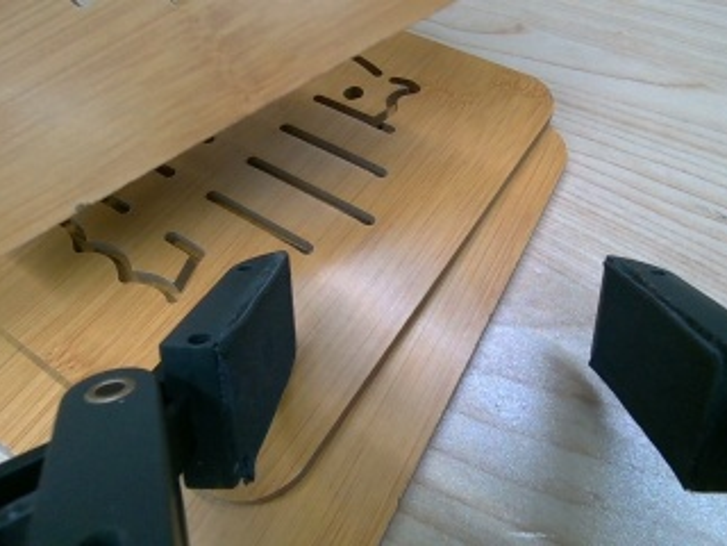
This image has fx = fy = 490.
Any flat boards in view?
yep
